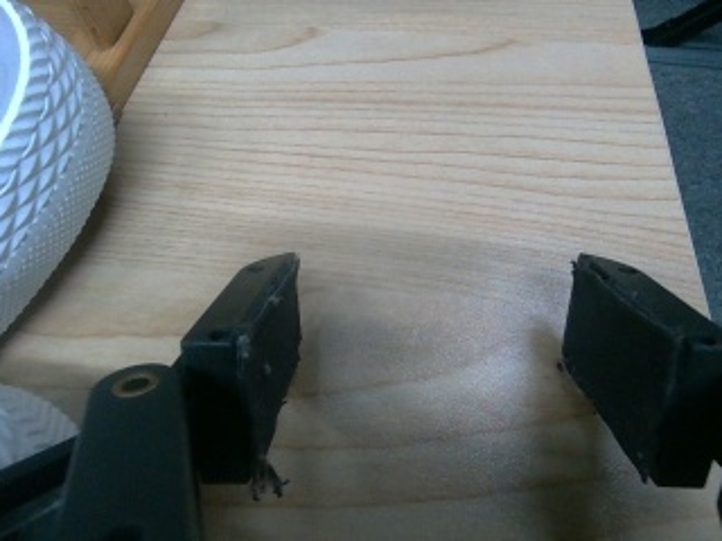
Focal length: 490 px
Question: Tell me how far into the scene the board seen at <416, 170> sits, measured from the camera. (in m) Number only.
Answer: 0.133

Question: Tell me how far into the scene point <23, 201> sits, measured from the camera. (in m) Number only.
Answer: 0.097

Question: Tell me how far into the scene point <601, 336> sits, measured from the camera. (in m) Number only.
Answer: 0.078

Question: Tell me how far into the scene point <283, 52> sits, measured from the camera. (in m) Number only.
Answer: 0.160

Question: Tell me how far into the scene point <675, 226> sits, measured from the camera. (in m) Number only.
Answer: 0.120

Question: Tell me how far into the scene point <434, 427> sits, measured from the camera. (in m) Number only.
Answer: 0.100

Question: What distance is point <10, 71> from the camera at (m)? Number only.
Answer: 0.095

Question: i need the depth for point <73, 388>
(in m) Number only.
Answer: 0.108

